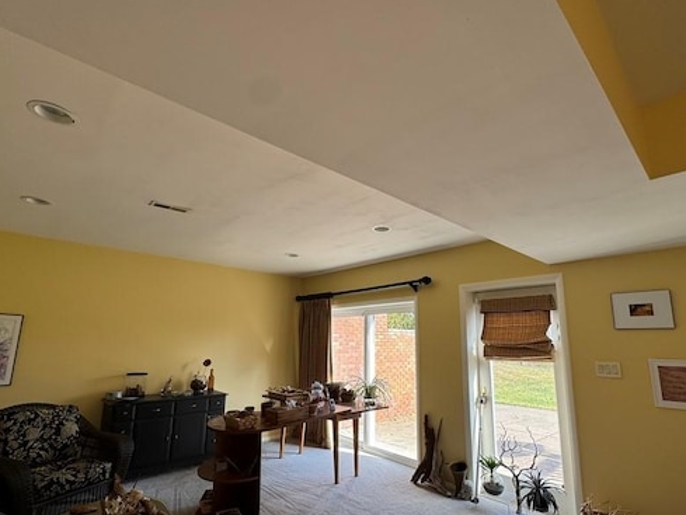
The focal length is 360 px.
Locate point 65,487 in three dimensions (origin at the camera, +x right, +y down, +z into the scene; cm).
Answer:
(-203, 169, 264)

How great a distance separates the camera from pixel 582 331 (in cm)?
292

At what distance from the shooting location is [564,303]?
10.0ft

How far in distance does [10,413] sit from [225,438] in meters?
1.79

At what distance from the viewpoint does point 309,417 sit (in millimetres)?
3302

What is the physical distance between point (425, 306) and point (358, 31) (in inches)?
139

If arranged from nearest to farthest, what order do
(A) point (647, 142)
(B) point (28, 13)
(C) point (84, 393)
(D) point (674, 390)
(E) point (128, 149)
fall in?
(B) point (28, 13) → (A) point (647, 142) → (E) point (128, 149) → (D) point (674, 390) → (C) point (84, 393)

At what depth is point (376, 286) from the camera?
4.67m

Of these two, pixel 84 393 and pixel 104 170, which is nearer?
pixel 104 170

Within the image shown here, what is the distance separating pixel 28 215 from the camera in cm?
320

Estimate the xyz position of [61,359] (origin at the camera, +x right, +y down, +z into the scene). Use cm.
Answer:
(-290, 107, 380)

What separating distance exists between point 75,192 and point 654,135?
341cm

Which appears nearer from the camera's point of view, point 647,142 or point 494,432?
point 647,142

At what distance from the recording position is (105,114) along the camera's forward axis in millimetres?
1763

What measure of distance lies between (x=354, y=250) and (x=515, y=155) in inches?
111

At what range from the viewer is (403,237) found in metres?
3.65

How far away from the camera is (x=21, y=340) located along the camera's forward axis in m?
3.64

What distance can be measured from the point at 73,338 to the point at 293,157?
3.44 metres

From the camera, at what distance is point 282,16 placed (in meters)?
0.84

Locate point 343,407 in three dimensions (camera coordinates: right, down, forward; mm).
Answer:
(11, 1609, 3803)

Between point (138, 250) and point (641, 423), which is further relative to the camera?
point (138, 250)

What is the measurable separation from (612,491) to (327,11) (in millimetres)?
3570

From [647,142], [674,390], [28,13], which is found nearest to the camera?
[28,13]
